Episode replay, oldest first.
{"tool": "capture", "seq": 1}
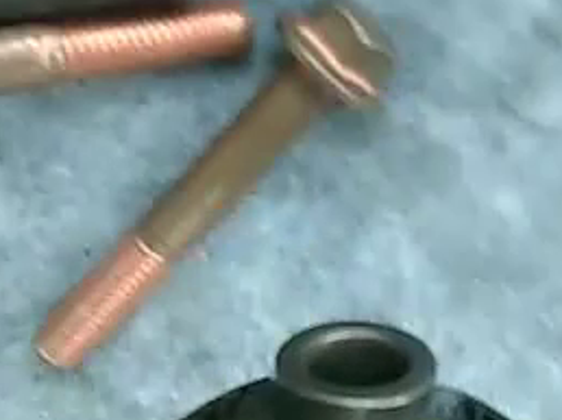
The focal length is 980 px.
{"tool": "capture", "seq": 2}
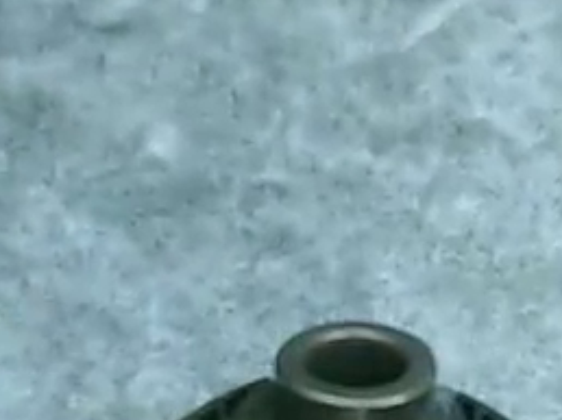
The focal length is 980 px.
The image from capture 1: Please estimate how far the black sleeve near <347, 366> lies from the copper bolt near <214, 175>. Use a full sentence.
Measured point to point, the black sleeve near <347, 366> and the copper bolt near <214, 175> are 0.043 meters apart.
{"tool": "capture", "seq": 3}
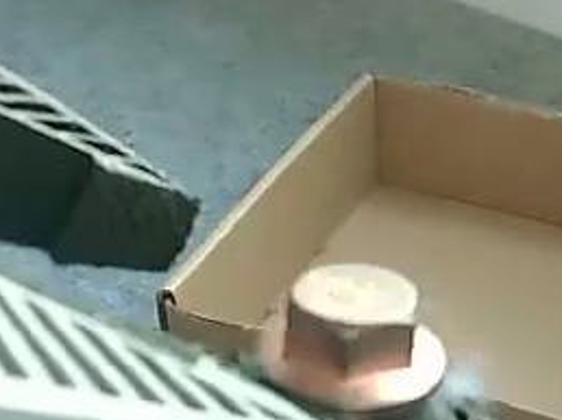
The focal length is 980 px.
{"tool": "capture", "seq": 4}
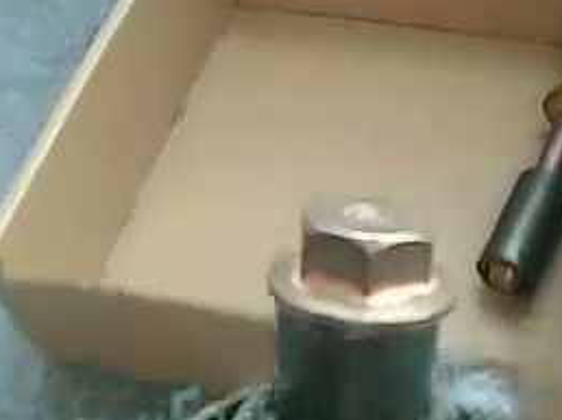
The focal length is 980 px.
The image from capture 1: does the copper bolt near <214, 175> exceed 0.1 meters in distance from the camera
Yes
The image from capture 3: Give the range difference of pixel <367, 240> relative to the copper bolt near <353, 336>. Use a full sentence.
Depth-wise, pixel <367, 240> exceeds the copper bolt near <353, 336> by 0.289 meters.
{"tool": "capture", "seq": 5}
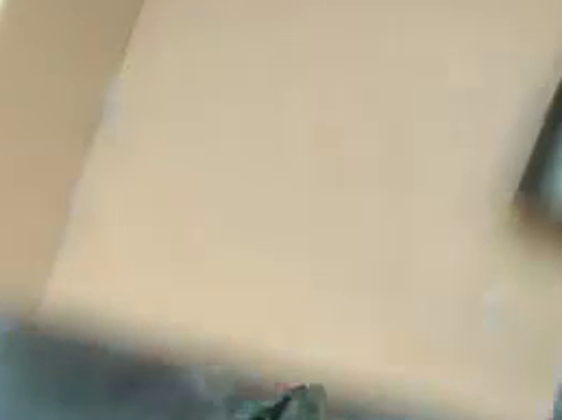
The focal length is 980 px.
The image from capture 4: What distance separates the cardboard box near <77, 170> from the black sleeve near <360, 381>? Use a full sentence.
The vector from the cardboard box near <77, 170> to the black sleeve near <360, 381> has a length of 0.190 meters.
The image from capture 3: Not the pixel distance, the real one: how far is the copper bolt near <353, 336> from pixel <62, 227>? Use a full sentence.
Measured point to point, the copper bolt near <353, 336> and pixel <62, 227> are 0.044 meters apart.
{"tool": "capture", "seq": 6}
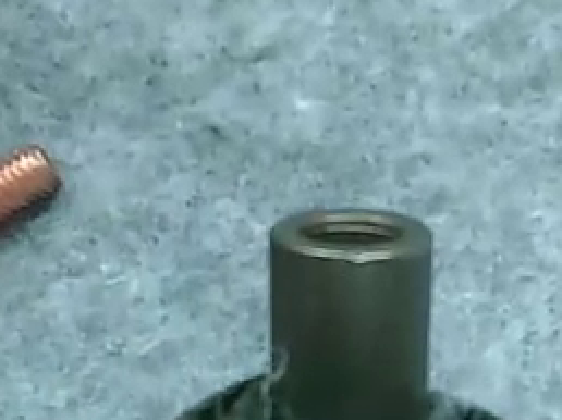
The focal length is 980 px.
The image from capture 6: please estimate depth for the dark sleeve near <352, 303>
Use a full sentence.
The camera sees the dark sleeve near <352, 303> at a depth of 0.106 meters.
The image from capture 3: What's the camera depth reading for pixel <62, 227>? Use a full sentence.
Seen from the camera, pixel <62, 227> lies at a depth of 0.125 meters.
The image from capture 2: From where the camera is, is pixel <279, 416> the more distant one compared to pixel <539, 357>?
No
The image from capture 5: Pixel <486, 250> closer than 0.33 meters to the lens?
Yes
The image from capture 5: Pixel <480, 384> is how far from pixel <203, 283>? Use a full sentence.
Measured point to point, pixel <203, 283> and pixel <480, 384> are 0.062 meters apart.
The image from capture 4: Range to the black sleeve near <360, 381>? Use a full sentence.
Along the camera's viewing axis, the black sleeve near <360, 381> is 0.105 meters out.
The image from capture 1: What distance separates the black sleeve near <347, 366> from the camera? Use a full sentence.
The distance between the camera and the black sleeve near <347, 366> comes out to 0.121 meters.
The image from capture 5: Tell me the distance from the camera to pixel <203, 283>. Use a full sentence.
Pixel <203, 283> lies at roughly 0.213 meters from the camera.
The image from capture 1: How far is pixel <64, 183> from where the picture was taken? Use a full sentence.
The photo places pixel <64, 183> at a depth of 0.163 meters.
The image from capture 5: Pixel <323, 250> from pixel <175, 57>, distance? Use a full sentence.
The segment joining pixel <323, 250> and pixel <175, 57> has a length of 0.059 meters.
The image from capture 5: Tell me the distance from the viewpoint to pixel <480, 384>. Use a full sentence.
The estimated depth of pixel <480, 384> from the camera is 0.197 meters.
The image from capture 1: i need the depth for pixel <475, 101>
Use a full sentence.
Pixel <475, 101> appears at a camera distance of 0.153 meters.
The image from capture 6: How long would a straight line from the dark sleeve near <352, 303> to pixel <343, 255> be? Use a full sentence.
A straight line from the dark sleeve near <352, 303> to pixel <343, 255> would be 0.005 meters long.
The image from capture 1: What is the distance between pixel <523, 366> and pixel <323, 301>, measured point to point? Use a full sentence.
The direct distance between pixel <523, 366> and pixel <323, 301> works out to 0.036 meters.
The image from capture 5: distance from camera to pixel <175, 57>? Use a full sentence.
The distance between the lens and pixel <175, 57> is 0.231 meters.
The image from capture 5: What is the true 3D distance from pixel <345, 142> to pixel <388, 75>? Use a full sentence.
The direct distance between pixel <345, 142> and pixel <388, 75> works out to 0.019 meters.
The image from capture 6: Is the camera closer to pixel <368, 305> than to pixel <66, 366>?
Yes
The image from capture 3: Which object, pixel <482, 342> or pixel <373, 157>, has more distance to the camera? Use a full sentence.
Between pixel <482, 342> and pixel <373, 157>, the one lying at greater depth is pixel <373, 157>.
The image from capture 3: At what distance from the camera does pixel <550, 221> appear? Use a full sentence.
The photo places pixel <550, 221> at a depth of 0.385 meters.
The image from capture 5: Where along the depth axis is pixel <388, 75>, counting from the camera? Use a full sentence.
Seen from the camera, pixel <388, 75> lies at a depth of 0.221 meters.
